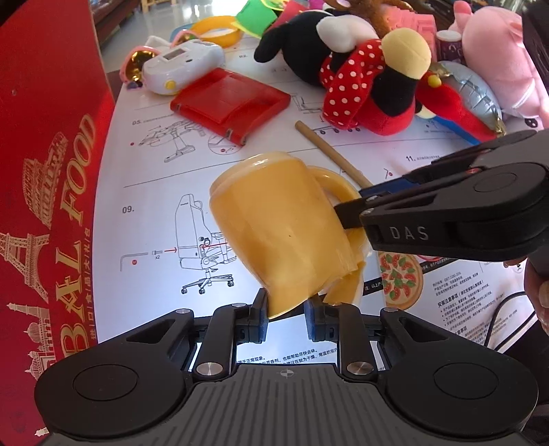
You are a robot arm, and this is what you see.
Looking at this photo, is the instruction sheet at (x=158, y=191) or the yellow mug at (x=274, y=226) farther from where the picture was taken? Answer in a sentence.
The instruction sheet is farther.
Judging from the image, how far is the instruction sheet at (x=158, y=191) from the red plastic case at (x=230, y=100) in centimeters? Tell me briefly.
approx 11.0 centimetres
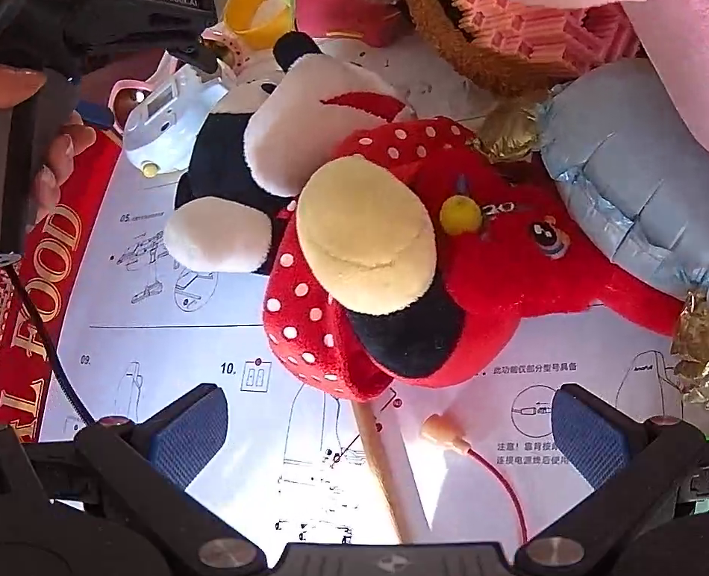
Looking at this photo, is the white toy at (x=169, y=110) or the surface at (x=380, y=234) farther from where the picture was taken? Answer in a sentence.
The white toy at (x=169, y=110) is farther.
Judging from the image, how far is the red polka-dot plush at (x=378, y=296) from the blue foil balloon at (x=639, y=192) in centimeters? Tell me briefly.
approx 7.5 centimetres
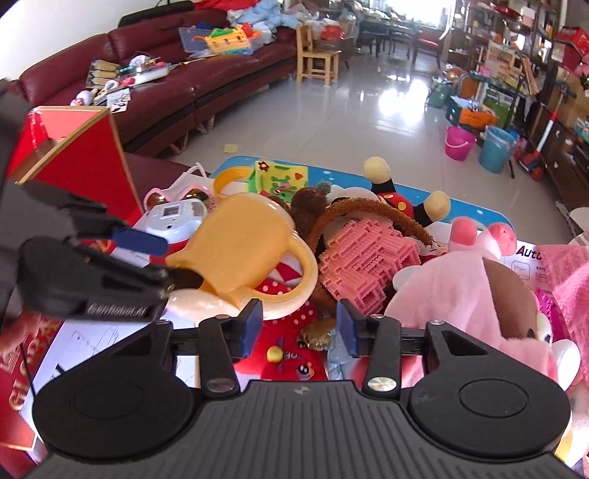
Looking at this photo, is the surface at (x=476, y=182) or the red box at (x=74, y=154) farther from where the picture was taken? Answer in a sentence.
The surface at (x=476, y=182) is farther.
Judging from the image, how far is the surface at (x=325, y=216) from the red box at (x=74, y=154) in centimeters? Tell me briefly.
approx 31.8 centimetres
